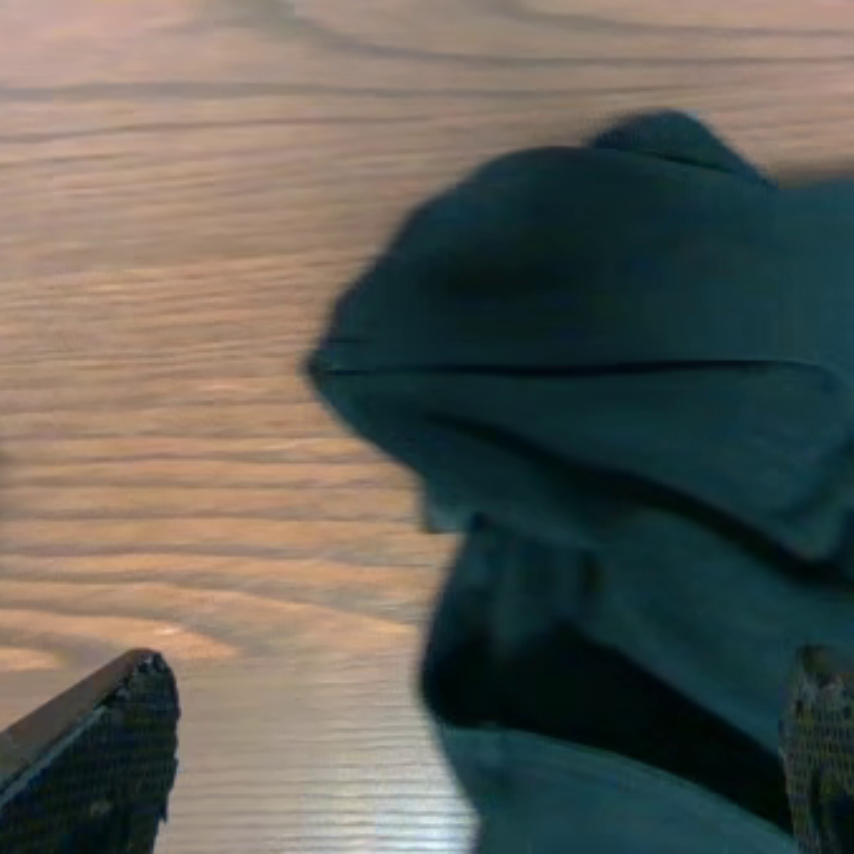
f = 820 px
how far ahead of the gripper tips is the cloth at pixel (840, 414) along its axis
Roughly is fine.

167 millimetres

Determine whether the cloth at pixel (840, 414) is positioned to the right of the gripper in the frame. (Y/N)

Y

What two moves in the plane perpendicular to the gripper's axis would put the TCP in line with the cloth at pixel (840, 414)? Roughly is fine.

right: 124 millimetres and down: 49 millimetres

